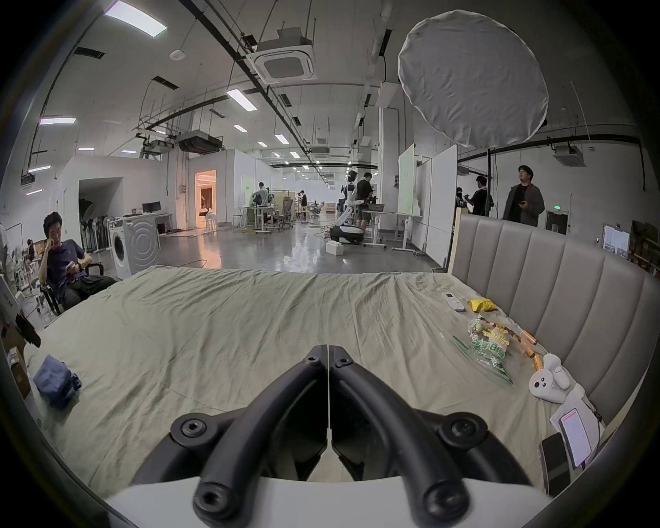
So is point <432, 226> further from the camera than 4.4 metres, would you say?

no

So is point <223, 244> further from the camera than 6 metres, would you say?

no

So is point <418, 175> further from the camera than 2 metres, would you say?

yes

